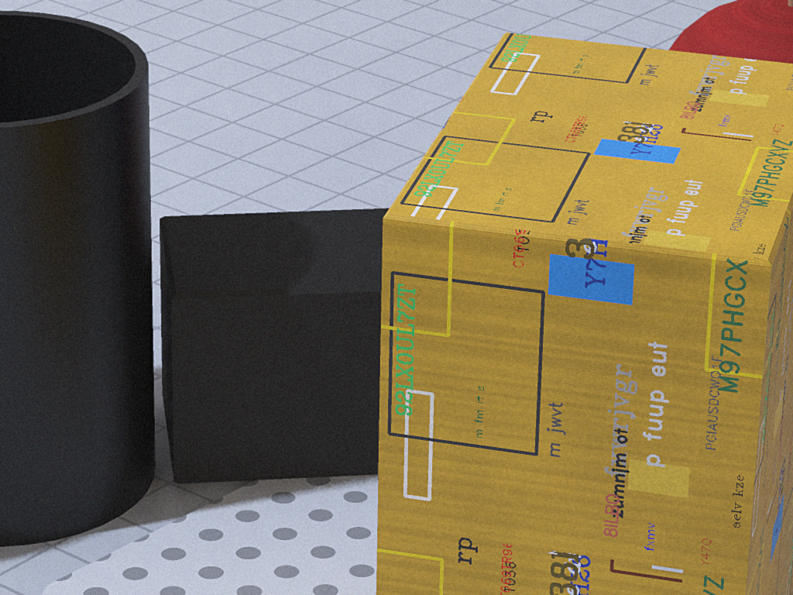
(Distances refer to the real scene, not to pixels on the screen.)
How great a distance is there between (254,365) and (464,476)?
0.18m

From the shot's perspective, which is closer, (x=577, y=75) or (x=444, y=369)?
(x=444, y=369)

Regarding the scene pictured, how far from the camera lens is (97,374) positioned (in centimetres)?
75.0

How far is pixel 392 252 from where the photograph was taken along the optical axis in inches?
22.84

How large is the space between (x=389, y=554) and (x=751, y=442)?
0.08 m

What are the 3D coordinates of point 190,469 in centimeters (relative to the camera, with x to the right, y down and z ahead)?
(-5.2, 4.3, 78.3)

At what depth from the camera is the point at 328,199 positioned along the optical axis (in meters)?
0.95

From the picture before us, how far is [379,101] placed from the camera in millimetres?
1023

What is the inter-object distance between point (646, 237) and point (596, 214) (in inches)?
0.52

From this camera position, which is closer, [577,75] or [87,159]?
[577,75]

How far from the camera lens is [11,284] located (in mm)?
728

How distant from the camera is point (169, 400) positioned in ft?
2.60

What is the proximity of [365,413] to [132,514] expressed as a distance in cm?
6.4

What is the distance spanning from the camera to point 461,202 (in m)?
0.58

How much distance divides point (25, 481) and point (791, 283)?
0.23 meters

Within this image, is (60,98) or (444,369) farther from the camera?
(60,98)

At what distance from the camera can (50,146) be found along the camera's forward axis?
71.7 centimetres

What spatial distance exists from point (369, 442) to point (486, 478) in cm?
19.2

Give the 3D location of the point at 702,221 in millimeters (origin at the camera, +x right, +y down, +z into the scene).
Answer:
(57, -14, 577)

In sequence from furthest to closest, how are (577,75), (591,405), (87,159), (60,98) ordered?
(60,98) → (87,159) → (577,75) → (591,405)

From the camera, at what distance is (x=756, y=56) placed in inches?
34.55

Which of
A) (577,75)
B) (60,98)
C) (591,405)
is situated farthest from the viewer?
(60,98)

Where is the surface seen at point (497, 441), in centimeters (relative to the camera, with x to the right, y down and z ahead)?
(1.9, 2.7, 59.1)
